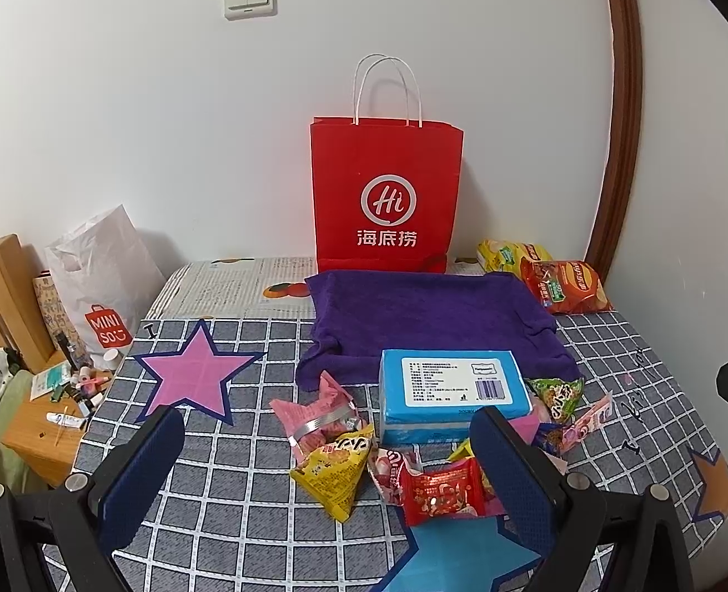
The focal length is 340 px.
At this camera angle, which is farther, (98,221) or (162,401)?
(98,221)

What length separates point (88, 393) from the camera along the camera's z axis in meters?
0.511

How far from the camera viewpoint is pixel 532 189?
2.147 feet

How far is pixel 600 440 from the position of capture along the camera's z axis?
12.82 inches

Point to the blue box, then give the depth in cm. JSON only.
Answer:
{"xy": [453, 389], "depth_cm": 32.7}

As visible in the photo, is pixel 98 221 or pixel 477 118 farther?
pixel 477 118

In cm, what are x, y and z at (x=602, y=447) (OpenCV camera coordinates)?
(30.4, 18.0, 31.7)

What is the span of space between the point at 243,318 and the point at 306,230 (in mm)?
234

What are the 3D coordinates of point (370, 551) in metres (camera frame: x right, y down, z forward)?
(0.011, 0.215, 0.231)

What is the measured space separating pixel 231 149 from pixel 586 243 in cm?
84.7

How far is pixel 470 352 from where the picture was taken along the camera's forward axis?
37.2cm

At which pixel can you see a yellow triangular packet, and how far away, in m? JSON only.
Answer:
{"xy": [334, 472], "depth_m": 0.257}

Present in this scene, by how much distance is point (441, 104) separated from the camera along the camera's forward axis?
1.790ft

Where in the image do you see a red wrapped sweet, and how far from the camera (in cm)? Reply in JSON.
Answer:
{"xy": [442, 495], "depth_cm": 25.3}

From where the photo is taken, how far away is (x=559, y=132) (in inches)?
23.13

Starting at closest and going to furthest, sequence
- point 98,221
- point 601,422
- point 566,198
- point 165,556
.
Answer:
point 165,556
point 601,422
point 98,221
point 566,198

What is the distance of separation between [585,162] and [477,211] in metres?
0.316

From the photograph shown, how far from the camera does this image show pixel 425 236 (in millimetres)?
547

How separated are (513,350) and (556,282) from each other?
18.7 cm

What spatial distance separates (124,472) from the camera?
0.199 feet
